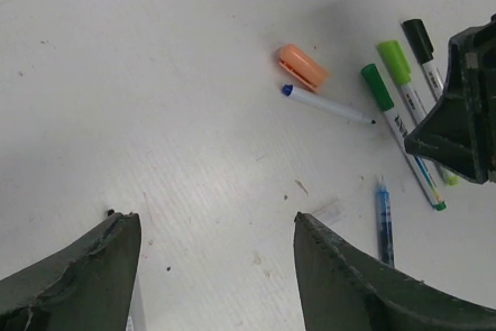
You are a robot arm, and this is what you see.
Which border of the image, right or left, is nearer to the blue pen seen at (383, 193)?
=> right
Shifting the gripper to the camera's right: is that moving closer to the light green pen seen at (389, 49)?
=> yes
Suppose I rotate this shot 90° counterclockwise to make it portrait. Will the light green pen seen at (389, 49) sit higher or lower in the frame than the orange cap seen at (308, 72)?
=> higher
For a person standing opposite the camera and facing it, which side of the orange cap seen at (308, 72) is the blue pen seen at (383, 193) on from their point of view, right or left?
=> left
